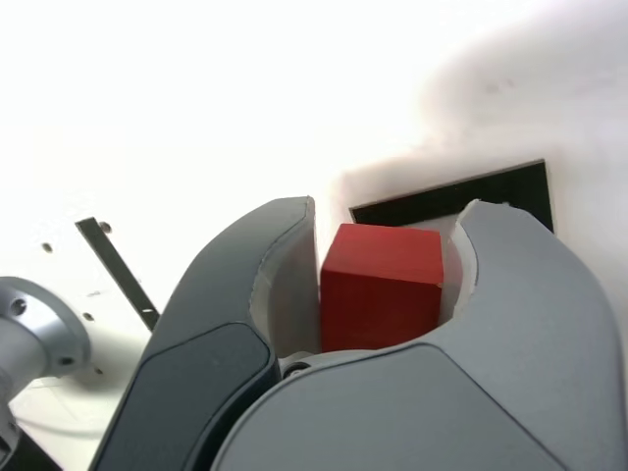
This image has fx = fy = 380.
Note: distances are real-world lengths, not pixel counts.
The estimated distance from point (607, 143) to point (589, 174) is 15 mm.
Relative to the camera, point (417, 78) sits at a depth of 174 mm.
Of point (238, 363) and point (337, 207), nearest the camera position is point (238, 363).
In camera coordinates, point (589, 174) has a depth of 176 mm.
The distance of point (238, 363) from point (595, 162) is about 186 mm.
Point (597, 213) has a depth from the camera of 184 mm.
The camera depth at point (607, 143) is 169 mm.
